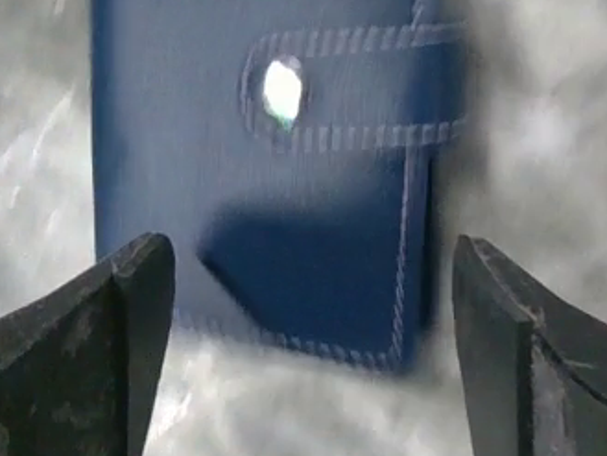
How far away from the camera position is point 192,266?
17.2 cm

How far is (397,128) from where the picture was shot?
142mm

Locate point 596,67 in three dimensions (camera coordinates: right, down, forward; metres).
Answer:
(0.051, -0.028, 0.136)

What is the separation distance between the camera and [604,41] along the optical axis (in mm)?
134

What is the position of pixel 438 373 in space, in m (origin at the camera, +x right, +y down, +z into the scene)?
(0.027, 0.029, 0.161)

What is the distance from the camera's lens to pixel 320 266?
0.157 m

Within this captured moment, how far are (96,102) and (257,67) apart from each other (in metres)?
0.043

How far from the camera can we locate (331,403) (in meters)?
0.174

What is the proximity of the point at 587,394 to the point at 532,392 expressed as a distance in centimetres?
1.6

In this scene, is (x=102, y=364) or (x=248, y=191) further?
(x=248, y=191)

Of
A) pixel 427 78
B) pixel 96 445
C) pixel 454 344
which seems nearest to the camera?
pixel 96 445

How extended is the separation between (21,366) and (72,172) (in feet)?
0.377

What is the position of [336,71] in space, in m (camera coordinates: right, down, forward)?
(0.006, -0.029, 0.144)

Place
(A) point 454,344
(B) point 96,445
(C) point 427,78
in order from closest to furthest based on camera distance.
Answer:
(B) point 96,445, (C) point 427,78, (A) point 454,344

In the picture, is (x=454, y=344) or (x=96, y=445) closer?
(x=96, y=445)

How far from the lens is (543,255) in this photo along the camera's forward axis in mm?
147

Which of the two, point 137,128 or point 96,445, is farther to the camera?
point 137,128

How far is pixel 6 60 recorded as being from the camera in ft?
0.655

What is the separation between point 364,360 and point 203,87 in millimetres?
63

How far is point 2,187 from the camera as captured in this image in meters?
0.208

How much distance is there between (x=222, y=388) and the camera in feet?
0.614

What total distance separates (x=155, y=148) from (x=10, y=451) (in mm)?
95
